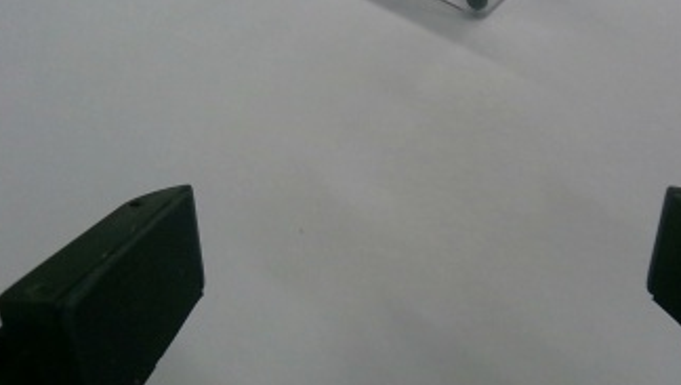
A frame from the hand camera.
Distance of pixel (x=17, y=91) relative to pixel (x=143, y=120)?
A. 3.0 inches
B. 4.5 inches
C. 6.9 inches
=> A
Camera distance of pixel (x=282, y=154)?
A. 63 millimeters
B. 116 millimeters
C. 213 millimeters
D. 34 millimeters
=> C
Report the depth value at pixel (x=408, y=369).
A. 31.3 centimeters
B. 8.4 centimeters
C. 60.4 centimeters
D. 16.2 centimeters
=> D
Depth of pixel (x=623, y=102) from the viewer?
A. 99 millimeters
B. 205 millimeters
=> B
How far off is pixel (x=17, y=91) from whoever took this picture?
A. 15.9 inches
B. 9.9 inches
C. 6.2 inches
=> B
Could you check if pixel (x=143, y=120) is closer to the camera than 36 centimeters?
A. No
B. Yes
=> B
